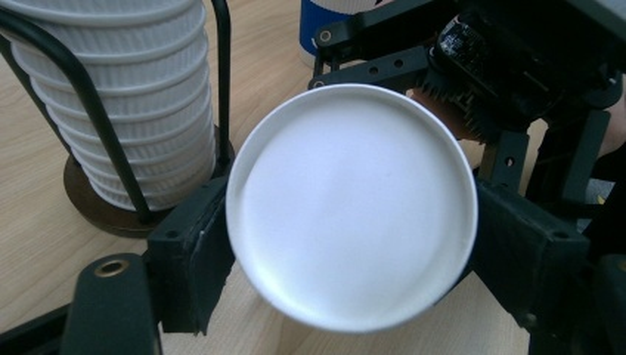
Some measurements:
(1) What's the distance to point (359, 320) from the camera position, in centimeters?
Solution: Close to 7.3 centimeters.
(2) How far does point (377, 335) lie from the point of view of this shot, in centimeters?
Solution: The camera is 18.9 centimeters from point (377, 335).
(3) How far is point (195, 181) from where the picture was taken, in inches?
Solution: Around 7.9 inches.
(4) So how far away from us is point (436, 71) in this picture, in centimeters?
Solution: It's 12.5 centimeters away.
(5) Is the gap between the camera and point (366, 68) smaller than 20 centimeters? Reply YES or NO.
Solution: YES
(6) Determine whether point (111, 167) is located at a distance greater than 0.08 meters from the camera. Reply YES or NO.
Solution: YES
